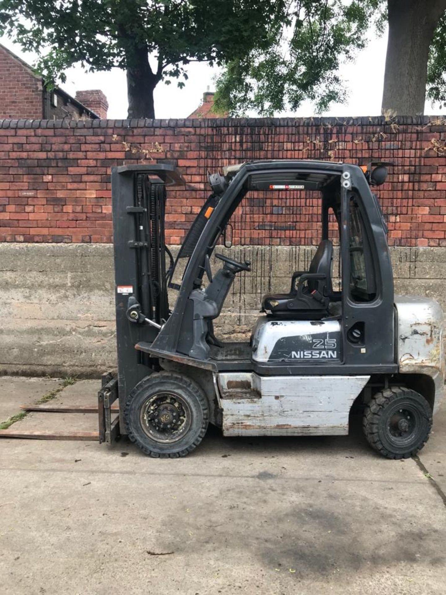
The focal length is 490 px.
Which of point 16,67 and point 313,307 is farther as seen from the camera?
point 16,67

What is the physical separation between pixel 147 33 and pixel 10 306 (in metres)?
6.31

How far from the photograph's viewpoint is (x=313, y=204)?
6.18m

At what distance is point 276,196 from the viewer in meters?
6.27

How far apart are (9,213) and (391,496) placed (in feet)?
18.5

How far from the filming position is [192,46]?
10.2 meters

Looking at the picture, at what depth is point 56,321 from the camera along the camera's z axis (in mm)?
6609

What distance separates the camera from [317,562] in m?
2.74

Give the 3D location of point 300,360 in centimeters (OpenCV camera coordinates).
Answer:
(63, 51, 399)

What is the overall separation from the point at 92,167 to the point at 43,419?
3.21 meters

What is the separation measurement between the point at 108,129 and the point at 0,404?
3.60 meters

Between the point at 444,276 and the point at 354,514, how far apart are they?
3.95 m

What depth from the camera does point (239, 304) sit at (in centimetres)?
639

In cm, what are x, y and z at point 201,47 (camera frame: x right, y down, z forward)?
(-44, -516, 1020)

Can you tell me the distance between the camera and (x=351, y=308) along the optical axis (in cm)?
392

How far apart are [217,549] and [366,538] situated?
0.90 metres

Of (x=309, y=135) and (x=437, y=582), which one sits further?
(x=309, y=135)

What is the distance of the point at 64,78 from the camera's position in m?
10.9

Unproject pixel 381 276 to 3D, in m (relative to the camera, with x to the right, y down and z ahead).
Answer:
(1.25, -0.17, 3.92)

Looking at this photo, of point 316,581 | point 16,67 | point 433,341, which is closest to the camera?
point 316,581

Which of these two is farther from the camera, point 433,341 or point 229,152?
point 229,152

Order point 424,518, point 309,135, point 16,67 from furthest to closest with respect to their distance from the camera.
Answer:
point 16,67
point 309,135
point 424,518

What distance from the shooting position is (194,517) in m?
3.21
